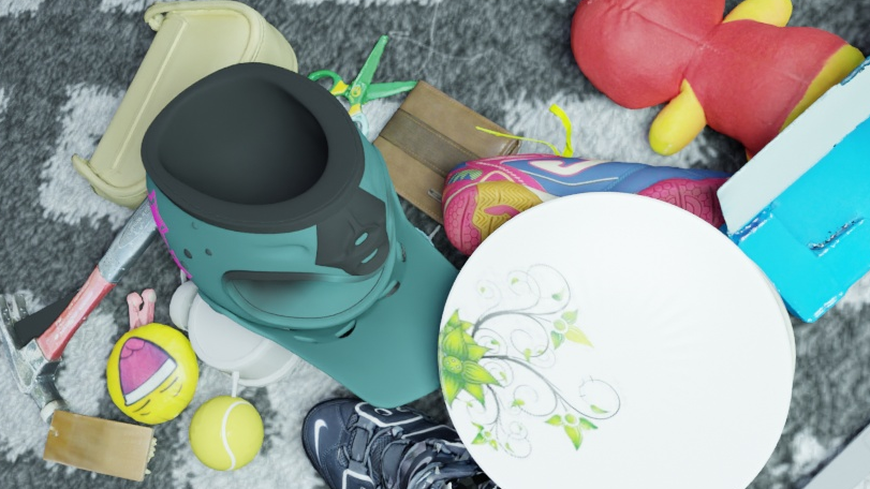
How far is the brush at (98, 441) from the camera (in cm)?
92.8
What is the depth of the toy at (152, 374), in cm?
92.0
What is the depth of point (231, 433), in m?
0.826
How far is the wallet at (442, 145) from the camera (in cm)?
86.1
